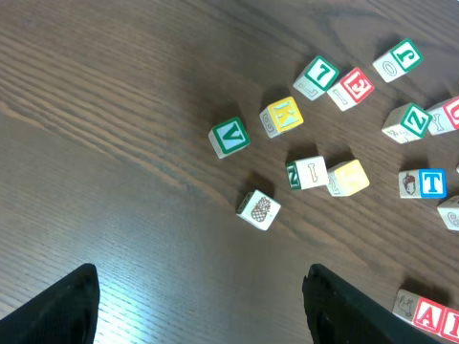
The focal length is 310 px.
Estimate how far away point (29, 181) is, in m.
0.315
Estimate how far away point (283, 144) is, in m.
0.344
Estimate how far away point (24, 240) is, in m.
0.309
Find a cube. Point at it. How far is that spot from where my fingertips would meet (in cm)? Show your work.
Where the fingertips would meet: pixel (196, 282), depth ≈ 9.5 cm
Cube: pixel (402, 58), depth ≈ 33.4 cm
Ahead = object depth - fingertip depth = 33.4 - 9.5 = 23.9 cm
Right of the fingertips ≈ 22.1 cm
Down from the fingertips ≈ -15.7 cm
Straight-line distance = √(ahead² + right² + down²) = √(23.9² + 22.1² + (-15.7)²) = 36.1 cm
